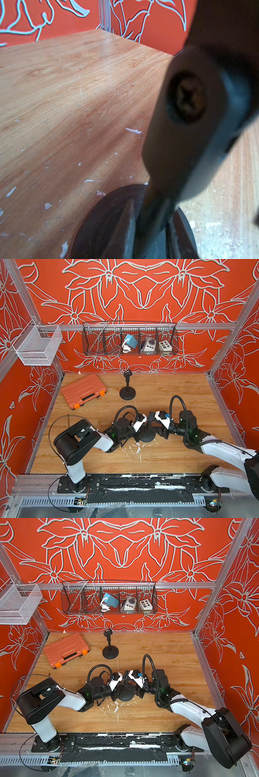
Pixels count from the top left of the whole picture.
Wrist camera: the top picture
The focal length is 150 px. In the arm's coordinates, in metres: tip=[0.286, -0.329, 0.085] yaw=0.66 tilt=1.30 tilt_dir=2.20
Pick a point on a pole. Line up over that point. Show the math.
Pole: at (122, 237)
Where the gripper would land: (140, 237)
Gap right in the image ~ -0.015 m
Gap up in the image ~ -0.021 m
Image right, in the arm's axes = (cos(yaw), sin(yaw)) = (cos(0.66), sin(0.66)) = (0.790, 0.613)
Image up, in the arm's axes = (-sin(yaw), cos(yaw)) = (-0.613, 0.790)
Move = gap right * image right + gap up * image up = -0.015 * (0.790, 0.613) + (-0.021) * (-0.613, 0.790) = (0.001, -0.026) m
Target = tip + move = (0.286, -0.329) + (0.001, -0.026) = (0.287, -0.355) m
Length of the move = sqrt(0.001**2 + (-0.026)**2) = 0.026 m
Lined up already (within 0.02 m)? 0.026 >= 0.02, so no
